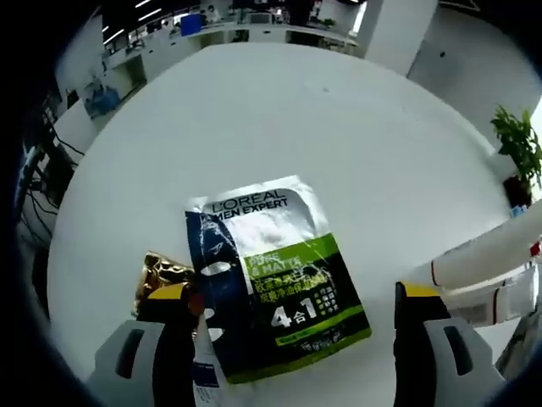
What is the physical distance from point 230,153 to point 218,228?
0.289ft

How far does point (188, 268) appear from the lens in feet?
0.40

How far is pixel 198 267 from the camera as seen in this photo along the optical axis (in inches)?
4.76

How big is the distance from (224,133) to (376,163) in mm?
192

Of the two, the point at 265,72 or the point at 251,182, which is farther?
the point at 265,72

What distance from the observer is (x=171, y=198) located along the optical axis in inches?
5.81

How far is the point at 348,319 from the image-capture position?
11.5cm

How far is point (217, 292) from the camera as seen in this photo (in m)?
0.11

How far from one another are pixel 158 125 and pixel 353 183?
288 millimetres

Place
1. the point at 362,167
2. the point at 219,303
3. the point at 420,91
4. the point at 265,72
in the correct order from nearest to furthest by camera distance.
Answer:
the point at 219,303
the point at 362,167
the point at 265,72
the point at 420,91

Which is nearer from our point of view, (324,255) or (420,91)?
(324,255)

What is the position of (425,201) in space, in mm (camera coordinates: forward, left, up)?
(187, -180, 10)

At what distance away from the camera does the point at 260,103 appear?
236 mm

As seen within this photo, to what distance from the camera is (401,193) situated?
18.5 cm

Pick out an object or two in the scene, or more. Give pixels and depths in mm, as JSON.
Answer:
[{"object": "gold packet", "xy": [161, 278], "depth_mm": 112}, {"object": "white table", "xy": [279, 119], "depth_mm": 220}]

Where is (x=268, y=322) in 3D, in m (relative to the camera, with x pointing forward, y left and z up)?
(0.109, 0.014, -0.081)

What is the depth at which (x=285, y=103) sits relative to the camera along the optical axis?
244 millimetres

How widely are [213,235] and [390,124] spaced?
33.2cm
